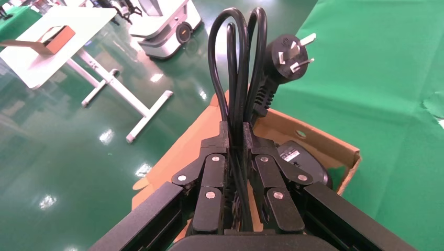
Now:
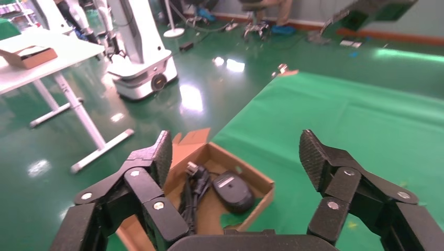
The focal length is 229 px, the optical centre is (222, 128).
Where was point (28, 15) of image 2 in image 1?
out of view
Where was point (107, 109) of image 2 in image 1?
[144, 72]
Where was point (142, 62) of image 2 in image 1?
[161, 14]
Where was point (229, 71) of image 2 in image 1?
[258, 1]
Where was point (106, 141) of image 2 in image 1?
[148, 107]
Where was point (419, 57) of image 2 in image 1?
out of view
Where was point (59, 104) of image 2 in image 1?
[98, 80]
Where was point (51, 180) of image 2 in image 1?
[114, 152]
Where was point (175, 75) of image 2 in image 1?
[198, 20]
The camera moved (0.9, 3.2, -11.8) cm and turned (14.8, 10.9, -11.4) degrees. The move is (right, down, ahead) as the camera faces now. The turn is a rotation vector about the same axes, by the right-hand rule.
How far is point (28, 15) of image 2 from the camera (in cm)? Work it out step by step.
Same point in image 1: out of view, so can't triangulate
Depth by eye: about 282.5 cm
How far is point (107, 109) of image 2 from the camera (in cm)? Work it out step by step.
Same point in image 1: (144, 72)
Lens distortion: small
Corrected for the turn = (144, 72) rotated by (-14.8, -10.9, 11.4) degrees = (103, 111)
Shift in x = 103 - 107 = -4 px, too small to triangulate
Depth by eye: about 212.0 cm
